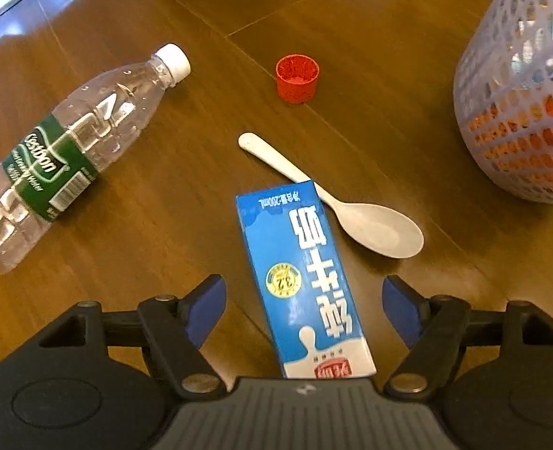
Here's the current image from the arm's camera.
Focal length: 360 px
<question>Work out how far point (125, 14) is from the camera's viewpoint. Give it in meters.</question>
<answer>0.341m</answer>
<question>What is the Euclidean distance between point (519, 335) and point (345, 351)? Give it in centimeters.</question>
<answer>12.6cm</answer>
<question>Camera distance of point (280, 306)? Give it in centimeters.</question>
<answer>19.4cm</answer>
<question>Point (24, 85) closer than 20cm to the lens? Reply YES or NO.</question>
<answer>NO</answer>
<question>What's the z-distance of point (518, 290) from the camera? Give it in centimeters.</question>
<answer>23.0cm</answer>
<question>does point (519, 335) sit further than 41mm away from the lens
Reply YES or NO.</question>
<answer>YES</answer>
